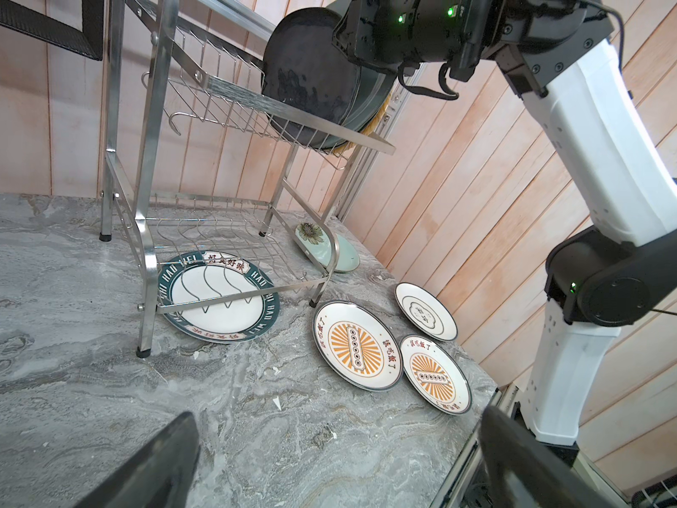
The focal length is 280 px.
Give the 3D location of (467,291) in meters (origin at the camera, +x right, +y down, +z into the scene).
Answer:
(0.376, 0.104, 0.825)

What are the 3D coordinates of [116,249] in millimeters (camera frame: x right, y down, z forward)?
(-371, -6, 475)

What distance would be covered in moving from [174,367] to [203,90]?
319mm

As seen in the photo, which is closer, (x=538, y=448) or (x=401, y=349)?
(x=538, y=448)

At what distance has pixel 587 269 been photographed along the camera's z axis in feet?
1.042

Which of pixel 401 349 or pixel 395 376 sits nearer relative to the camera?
pixel 395 376

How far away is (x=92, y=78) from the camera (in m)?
0.472

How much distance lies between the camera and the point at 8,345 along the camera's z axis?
311 millimetres

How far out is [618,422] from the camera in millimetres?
628

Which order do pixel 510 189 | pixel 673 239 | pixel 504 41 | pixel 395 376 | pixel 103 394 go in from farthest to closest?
pixel 510 189 > pixel 395 376 > pixel 103 394 > pixel 673 239 > pixel 504 41

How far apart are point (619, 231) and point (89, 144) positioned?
0.791m

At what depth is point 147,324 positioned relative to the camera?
0.343 m

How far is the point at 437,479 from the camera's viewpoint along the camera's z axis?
0.431m

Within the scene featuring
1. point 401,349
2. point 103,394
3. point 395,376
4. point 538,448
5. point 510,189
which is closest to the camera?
point 538,448

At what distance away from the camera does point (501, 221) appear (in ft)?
2.501

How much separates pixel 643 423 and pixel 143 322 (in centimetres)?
96.8

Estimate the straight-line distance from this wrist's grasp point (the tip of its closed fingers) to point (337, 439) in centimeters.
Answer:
36.7

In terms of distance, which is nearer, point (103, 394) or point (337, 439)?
point (103, 394)

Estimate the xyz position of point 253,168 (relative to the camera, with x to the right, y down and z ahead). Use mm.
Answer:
(-227, -210, 761)

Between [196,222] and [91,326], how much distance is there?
0.302m

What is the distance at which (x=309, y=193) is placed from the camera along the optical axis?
94.5cm

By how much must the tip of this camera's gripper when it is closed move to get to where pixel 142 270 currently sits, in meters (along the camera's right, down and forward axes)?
(-0.219, -0.036, 0.225)

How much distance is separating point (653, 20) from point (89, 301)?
1.103m

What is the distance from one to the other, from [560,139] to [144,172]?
0.426 m

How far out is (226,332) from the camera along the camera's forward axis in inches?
17.42

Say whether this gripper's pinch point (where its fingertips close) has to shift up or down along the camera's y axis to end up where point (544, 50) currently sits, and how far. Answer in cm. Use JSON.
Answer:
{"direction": "up", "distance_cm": 21.3}

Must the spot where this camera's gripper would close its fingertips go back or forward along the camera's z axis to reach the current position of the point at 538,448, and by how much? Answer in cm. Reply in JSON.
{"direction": "back", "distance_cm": 2.1}
